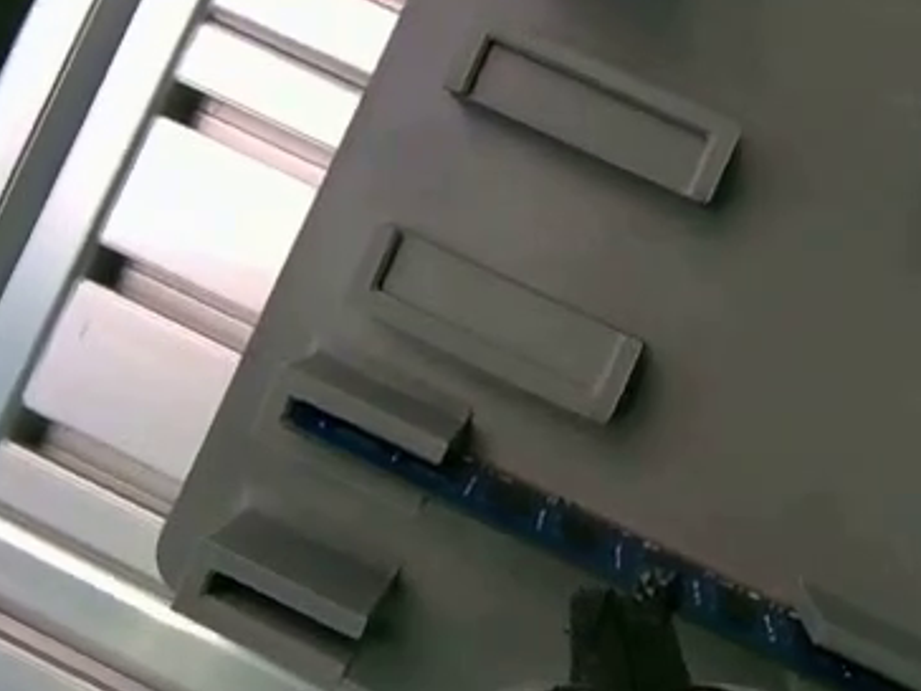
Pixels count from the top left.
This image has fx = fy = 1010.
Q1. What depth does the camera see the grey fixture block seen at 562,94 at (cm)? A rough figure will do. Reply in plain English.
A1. The depth is 20 cm.

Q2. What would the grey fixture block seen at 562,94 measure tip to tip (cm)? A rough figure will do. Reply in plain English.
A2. 6 cm or so.

